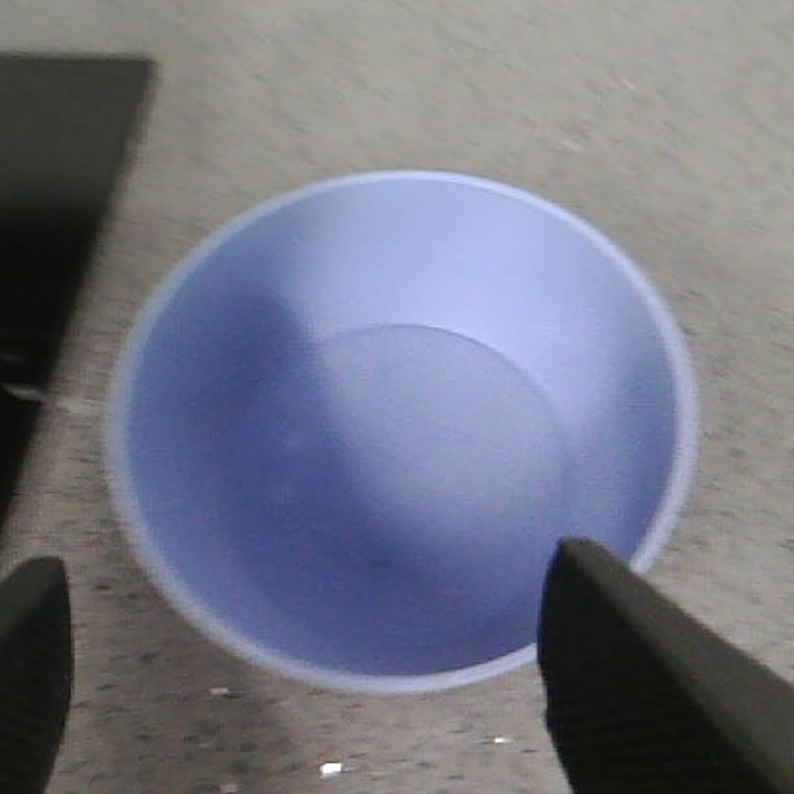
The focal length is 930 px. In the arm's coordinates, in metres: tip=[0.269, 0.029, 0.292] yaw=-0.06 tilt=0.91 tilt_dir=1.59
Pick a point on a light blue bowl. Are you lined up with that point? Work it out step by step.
Light blue bowl: at (408, 381)
Spot straight below the gripper: (390, 790)
Offset right in the image ≈ 0.017 m
Offset up in the image ≈ 0.123 m
Image right, in the arm's axes = (cos(yaw), sin(yaw)) = (cos(-0.06), sin(-0.06)) = (0.998, -0.060)
Image up, in the arm's axes = (-sin(yaw), cos(yaw)) = (0.060, 0.998)
Move = offset right × image right + offset up × image up = 0.017 × (0.998, -0.060) + 0.123 × (0.060, 0.998) = (0.024, 0.122) m
New position = tip + move = (0.269, 0.029) + (0.024, 0.122) = (0.293, 0.151) m
Distance to move = √(0.024² + 0.122²) = 0.124 m
Lined up (within 0.02 m)? 0.124 ≥ 0.02, so no
